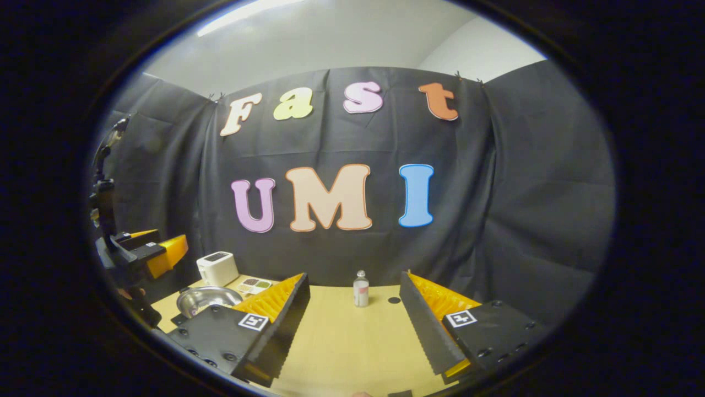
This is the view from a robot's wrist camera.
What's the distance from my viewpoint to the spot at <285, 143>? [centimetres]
75.3 centimetres
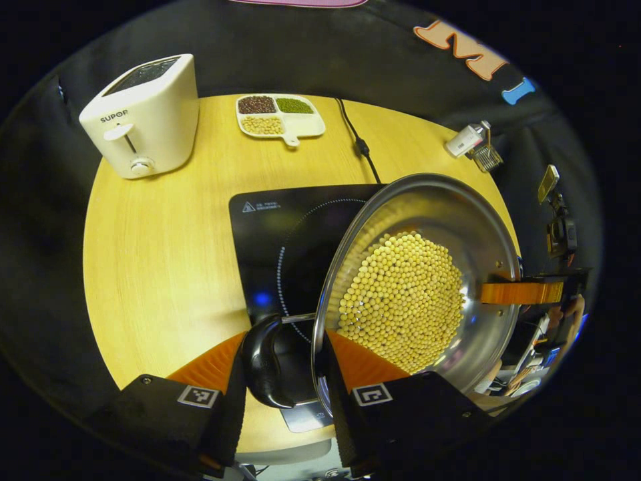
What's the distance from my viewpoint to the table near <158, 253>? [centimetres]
18.9 centimetres
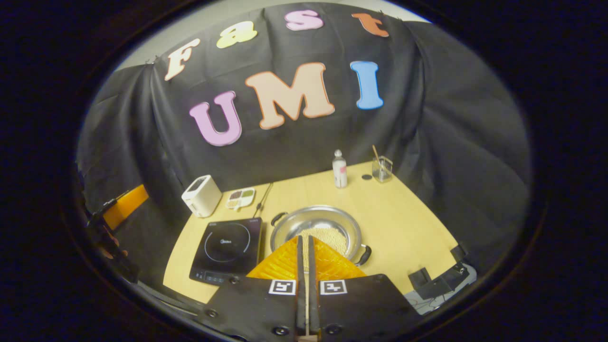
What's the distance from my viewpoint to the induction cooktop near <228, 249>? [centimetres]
42.5 centimetres
